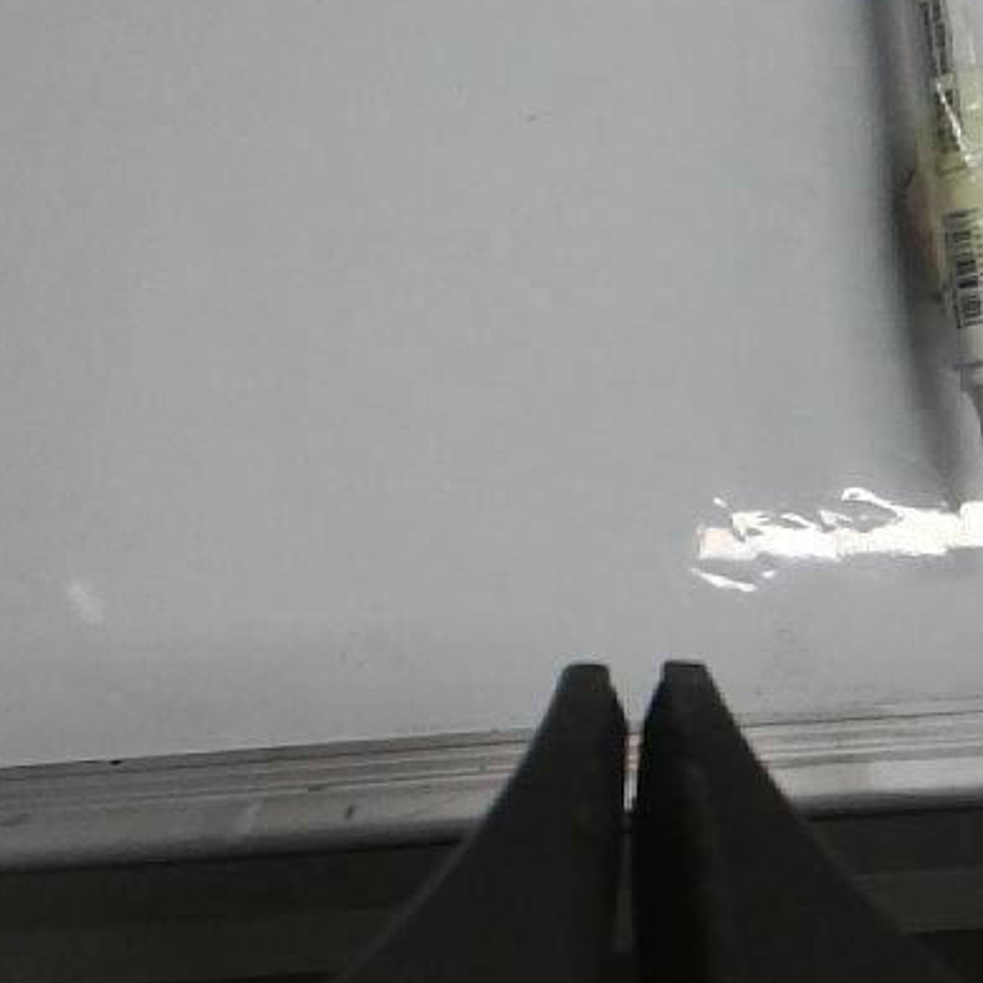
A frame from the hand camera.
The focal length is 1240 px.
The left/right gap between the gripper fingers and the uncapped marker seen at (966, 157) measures 7cm to the right.
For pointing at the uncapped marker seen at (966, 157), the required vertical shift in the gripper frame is up.
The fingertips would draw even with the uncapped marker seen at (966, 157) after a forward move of 15cm.
